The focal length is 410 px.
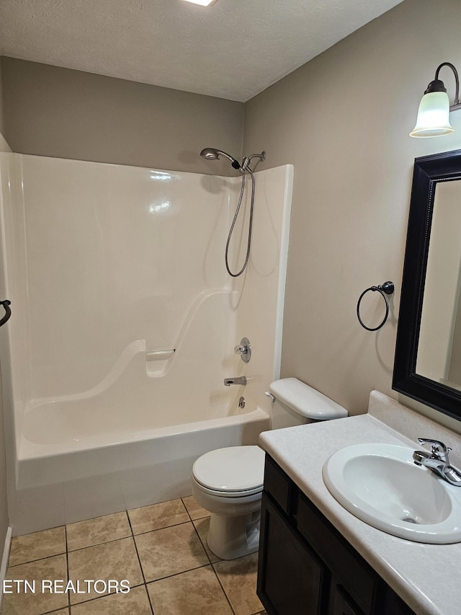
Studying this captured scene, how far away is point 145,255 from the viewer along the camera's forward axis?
2670 mm

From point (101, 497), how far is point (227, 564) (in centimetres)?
73

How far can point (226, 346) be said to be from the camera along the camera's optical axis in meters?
2.92

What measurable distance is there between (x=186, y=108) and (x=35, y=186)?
1058mm

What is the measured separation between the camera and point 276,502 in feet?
4.64

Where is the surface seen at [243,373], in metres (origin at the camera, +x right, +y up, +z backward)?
(0.09, -0.45, -2.77)

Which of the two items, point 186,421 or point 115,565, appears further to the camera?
point 186,421

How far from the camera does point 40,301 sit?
244 centimetres

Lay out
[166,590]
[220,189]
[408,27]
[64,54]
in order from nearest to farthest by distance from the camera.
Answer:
[408,27] < [166,590] < [64,54] < [220,189]

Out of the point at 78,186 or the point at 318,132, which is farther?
the point at 78,186

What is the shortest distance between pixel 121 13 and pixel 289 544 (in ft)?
6.89

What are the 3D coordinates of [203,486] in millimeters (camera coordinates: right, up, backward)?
(-119, -789, -1801)

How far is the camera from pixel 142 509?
2.24 meters

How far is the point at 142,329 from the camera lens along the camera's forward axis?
8.98ft

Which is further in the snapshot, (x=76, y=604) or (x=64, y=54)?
(x=64, y=54)

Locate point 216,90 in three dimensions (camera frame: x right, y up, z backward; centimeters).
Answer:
(-9, 135, -254)

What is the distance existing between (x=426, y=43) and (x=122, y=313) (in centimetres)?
210

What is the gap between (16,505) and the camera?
6.56 feet

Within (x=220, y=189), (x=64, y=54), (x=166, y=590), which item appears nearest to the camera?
(x=166, y=590)

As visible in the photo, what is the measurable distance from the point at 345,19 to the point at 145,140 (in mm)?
1358

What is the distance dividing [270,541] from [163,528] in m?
0.86

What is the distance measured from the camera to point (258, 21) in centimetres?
169

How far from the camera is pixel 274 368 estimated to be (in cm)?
240
